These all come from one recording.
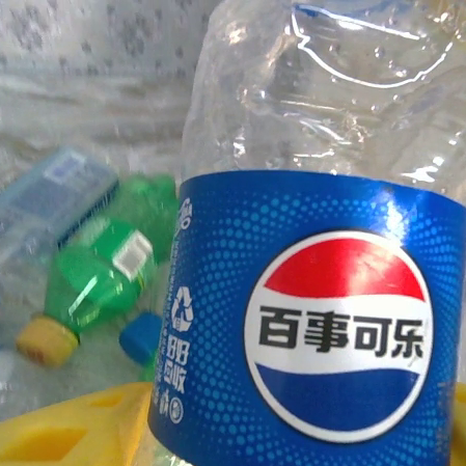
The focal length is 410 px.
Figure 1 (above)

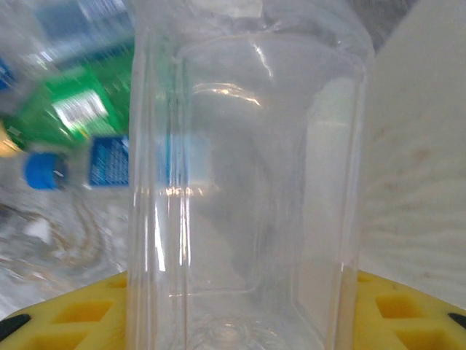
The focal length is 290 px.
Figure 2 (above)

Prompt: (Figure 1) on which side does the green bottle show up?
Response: left

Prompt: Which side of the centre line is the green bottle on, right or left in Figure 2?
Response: left

